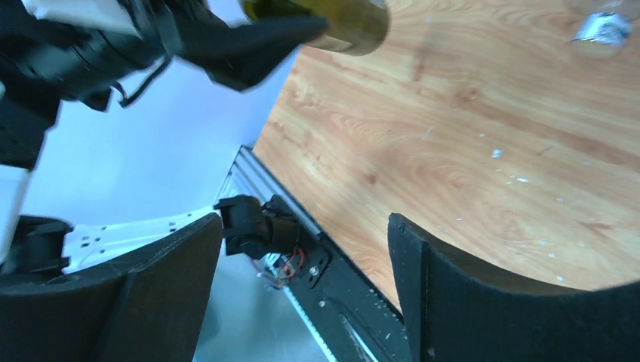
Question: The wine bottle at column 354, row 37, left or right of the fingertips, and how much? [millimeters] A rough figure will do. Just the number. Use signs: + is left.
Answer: -44

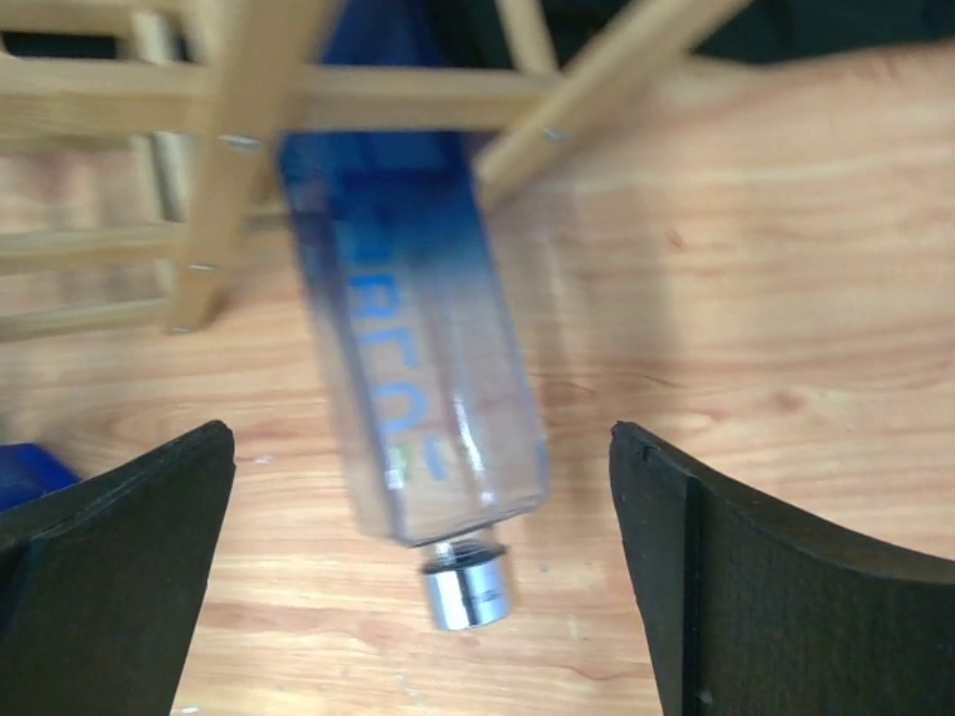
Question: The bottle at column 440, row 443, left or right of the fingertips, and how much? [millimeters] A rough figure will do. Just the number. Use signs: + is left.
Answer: -4

